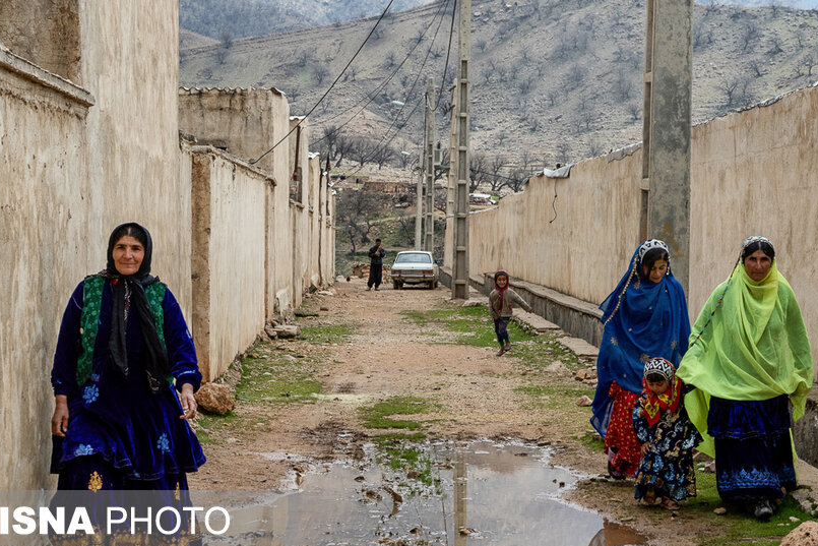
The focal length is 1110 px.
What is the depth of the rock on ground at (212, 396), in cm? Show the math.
Edges: (195, 398), (233, 398)
True span ~ 30.7 cm
Apparent span = 233 - 195 = 38 px
Distance = focal length * true span / apparent span = 1110 * 30.7 / 38 = 896.8 cm
